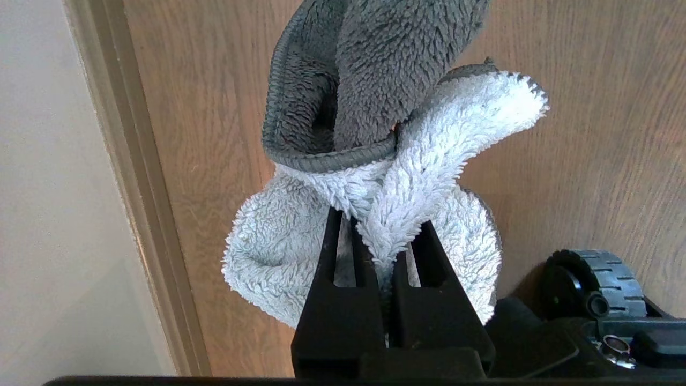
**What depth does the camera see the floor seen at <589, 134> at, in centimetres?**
It's roughly 46.0 cm from the lens.

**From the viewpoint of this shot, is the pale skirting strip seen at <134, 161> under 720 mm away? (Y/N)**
Y

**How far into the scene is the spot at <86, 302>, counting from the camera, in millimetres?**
It's 389 mm away.

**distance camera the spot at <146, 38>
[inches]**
I'd estimate 16.5 in.

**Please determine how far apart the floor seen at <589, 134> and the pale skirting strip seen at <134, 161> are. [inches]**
~23.5 in

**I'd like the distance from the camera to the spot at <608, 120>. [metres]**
Somewhere near 0.453 m.

